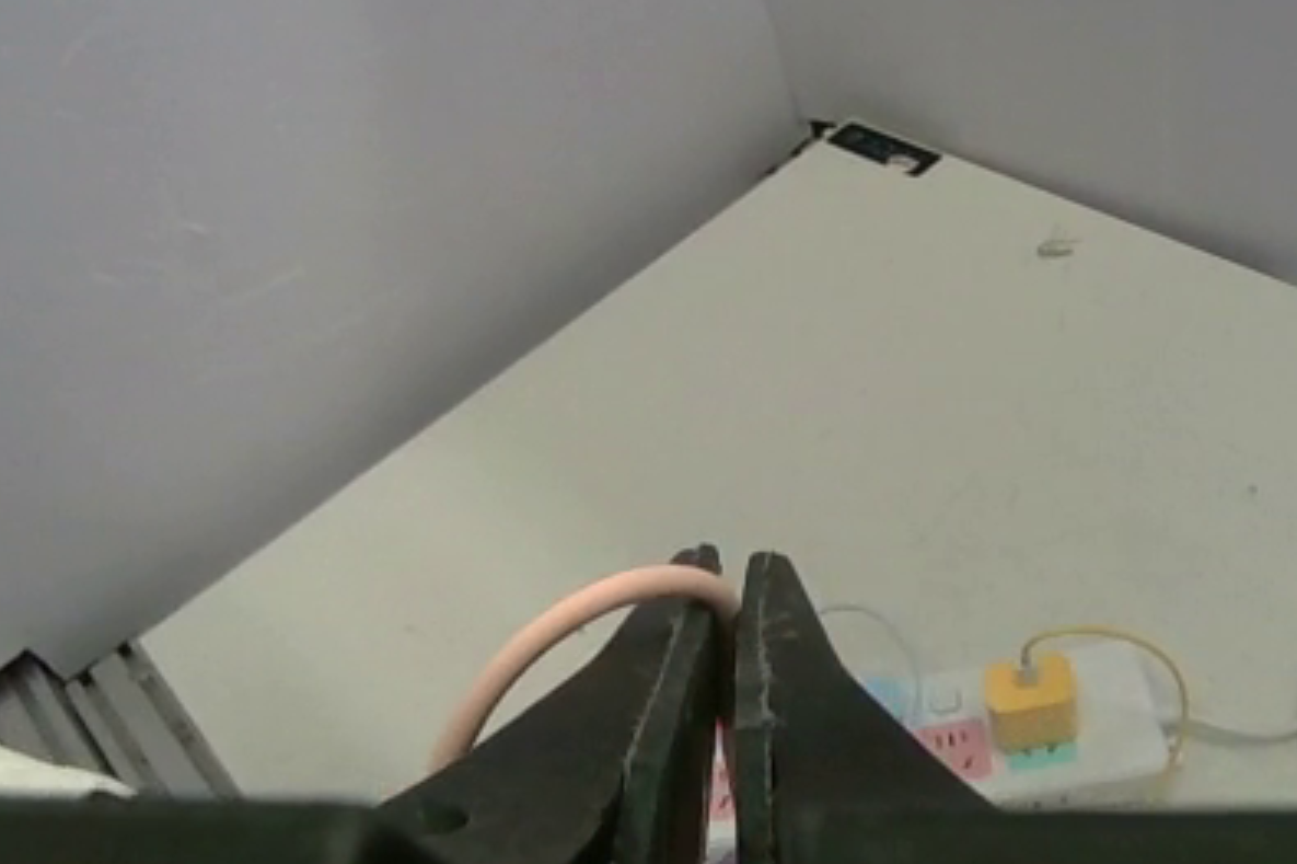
(1) If I poke the yellow plug on its left side, will it slide toward the centre of the photo?
Solution: no
(2) If I push the yellow plug from its right side, will it move away from the centre or toward the centre of the photo?
Solution: toward the centre
